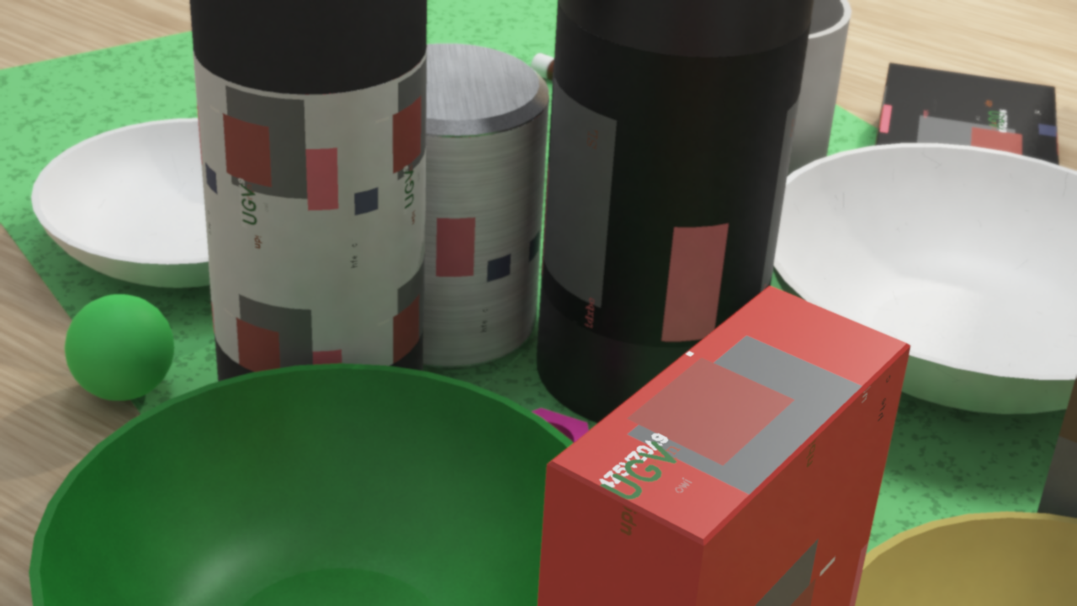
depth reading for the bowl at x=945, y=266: 70 centimetres.
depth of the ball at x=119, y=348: 58 centimetres.
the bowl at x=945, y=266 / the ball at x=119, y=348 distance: 35 centimetres.
